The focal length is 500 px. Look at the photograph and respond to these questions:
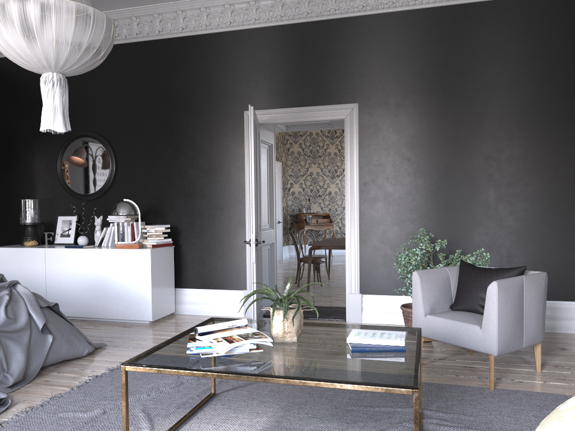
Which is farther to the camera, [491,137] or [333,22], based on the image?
[333,22]

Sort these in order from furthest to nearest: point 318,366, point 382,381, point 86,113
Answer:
point 86,113, point 318,366, point 382,381

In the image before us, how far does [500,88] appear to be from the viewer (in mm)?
5305

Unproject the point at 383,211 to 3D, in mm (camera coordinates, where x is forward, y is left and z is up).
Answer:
(5681, -1099, 162)

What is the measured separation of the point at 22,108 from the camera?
22.9 ft

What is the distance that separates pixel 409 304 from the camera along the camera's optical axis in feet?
16.8

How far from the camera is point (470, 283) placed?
4064mm

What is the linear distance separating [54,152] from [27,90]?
0.98 meters

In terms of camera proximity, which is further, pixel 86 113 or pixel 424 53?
pixel 86 113

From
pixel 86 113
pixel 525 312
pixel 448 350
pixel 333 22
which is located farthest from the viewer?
pixel 86 113

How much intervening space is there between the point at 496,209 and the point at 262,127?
2912mm

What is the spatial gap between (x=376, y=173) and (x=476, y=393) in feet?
9.25

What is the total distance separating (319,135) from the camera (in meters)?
13.9

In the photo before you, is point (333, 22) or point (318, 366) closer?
point (318, 366)

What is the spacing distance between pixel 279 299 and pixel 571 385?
246 cm

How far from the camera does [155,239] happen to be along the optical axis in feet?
19.9

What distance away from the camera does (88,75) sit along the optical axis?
667 centimetres

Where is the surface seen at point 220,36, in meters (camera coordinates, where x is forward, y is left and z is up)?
(6.14, 0.83, 2.34)

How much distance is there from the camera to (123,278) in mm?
5880

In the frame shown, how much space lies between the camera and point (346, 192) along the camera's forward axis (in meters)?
5.79

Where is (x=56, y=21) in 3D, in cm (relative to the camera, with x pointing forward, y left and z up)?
(296, 137, 121)

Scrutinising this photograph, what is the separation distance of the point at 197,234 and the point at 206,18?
267cm

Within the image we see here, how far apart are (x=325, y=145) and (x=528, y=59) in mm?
8900
